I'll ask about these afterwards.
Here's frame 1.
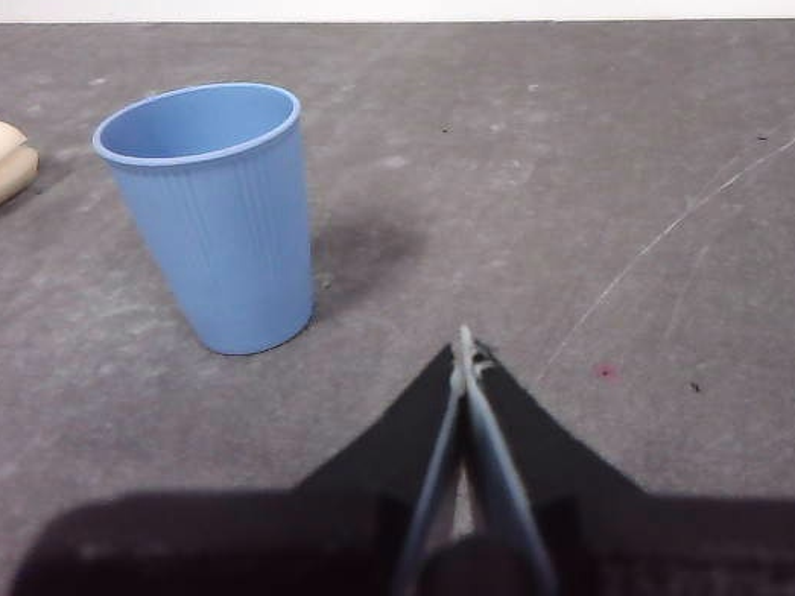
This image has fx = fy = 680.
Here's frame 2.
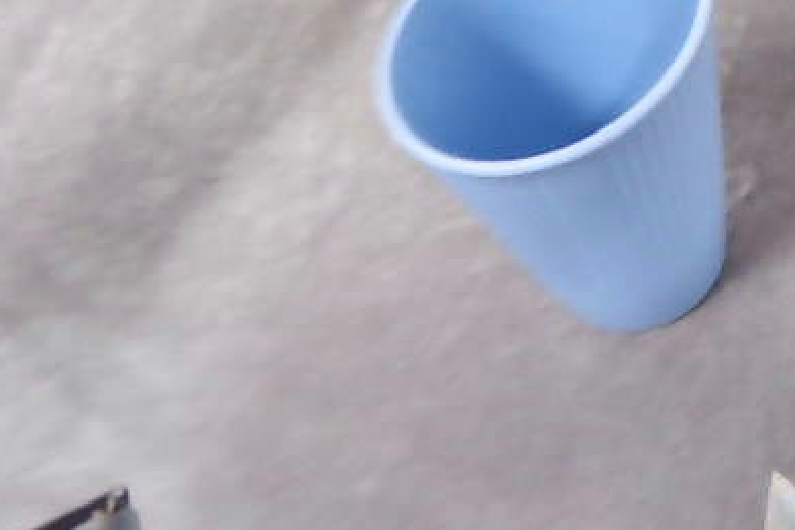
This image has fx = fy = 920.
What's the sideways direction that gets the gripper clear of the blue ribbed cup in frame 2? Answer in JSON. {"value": "left"}
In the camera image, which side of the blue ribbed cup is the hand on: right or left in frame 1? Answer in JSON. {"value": "right"}
